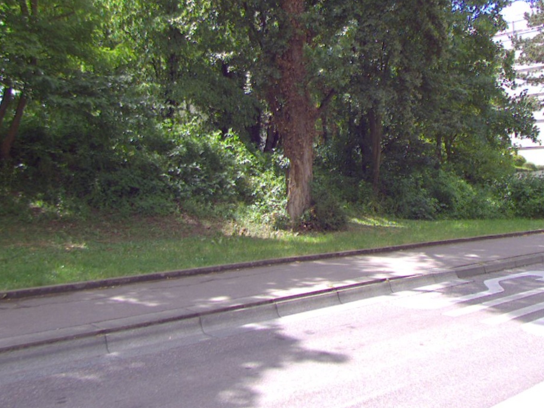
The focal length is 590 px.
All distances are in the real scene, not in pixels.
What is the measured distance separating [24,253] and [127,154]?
547 centimetres

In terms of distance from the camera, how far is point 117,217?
41.6 feet

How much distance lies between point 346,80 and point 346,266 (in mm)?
6912

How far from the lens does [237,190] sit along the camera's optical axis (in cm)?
1479

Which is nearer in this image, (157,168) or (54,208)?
(54,208)

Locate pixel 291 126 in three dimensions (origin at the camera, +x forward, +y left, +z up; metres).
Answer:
(13.50, -0.43, 1.71)

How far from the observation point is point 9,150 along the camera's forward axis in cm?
1431

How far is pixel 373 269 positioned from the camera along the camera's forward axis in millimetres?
8425

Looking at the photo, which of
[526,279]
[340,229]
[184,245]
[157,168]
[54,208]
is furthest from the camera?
[157,168]

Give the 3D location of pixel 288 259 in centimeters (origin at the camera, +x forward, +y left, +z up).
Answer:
(925, -25, -82)

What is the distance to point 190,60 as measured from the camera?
77.3 ft

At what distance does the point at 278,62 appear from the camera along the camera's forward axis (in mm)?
13076

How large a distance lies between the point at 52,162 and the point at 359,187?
31.1ft

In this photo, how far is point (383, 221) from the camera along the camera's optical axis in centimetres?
1712

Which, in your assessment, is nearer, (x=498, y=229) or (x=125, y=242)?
(x=125, y=242)

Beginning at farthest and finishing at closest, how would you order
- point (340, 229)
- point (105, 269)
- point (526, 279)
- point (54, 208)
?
1. point (340, 229)
2. point (54, 208)
3. point (526, 279)
4. point (105, 269)

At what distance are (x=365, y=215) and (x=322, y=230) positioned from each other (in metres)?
4.72

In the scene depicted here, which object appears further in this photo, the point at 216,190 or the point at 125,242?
the point at 216,190

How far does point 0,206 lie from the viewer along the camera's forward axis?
1163 centimetres

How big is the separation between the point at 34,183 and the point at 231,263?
6.77 meters

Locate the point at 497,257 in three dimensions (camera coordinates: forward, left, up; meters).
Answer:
(9.88, -3.72, -0.85)

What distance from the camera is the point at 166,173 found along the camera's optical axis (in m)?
14.2

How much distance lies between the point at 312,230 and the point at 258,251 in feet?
12.3
